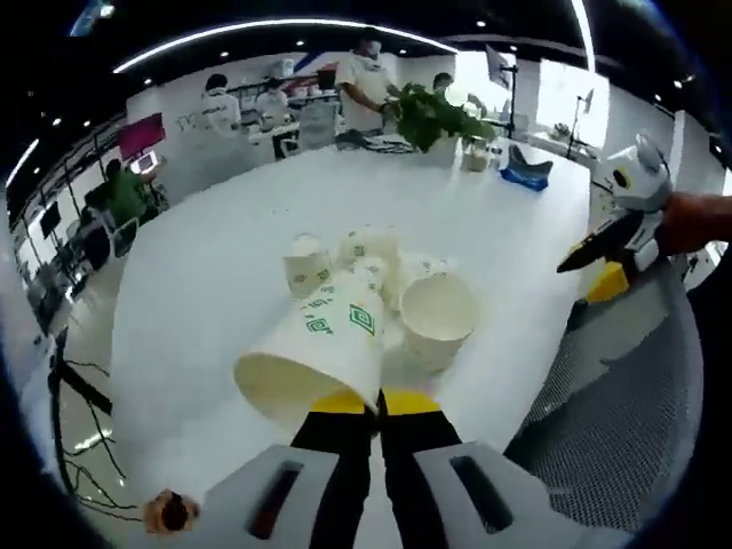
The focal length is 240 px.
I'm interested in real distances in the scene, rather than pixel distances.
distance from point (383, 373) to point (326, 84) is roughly 4173 mm
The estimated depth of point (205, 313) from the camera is 311 mm.
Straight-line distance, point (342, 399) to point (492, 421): 190 mm.
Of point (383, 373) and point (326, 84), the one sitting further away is point (326, 84).
